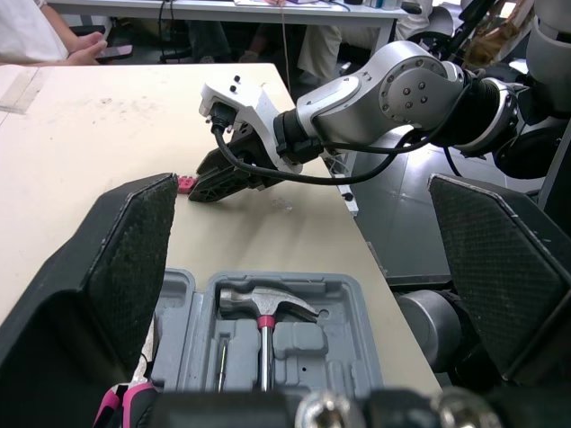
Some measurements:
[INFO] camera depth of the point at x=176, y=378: 0.22 m
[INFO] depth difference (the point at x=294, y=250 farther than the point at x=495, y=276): 0.27 m
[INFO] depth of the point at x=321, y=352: 0.24 m
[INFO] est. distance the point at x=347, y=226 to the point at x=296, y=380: 0.19 m
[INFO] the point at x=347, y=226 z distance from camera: 0.37 m
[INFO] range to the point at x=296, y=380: 0.22 m
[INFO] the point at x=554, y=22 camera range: 0.25 m
